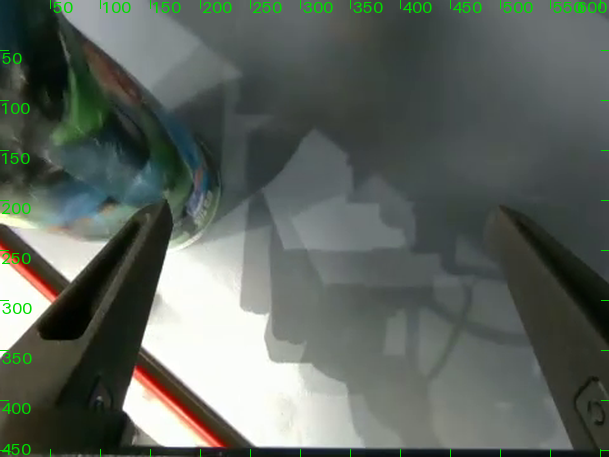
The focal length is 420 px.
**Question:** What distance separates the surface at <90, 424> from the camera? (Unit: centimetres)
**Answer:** 6.2 cm.

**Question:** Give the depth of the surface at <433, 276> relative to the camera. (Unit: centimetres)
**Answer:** 22.0 cm.

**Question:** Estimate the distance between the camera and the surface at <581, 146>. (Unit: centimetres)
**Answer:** 23.6 cm.

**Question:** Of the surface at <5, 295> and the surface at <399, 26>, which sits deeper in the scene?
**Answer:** The surface at <399, 26>.

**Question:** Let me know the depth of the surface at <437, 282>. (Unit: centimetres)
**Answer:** 21.9 cm.

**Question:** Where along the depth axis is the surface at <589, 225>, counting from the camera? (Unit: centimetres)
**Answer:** 22.8 cm.

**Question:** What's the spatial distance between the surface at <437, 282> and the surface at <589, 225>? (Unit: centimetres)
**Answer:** 9.2 cm.

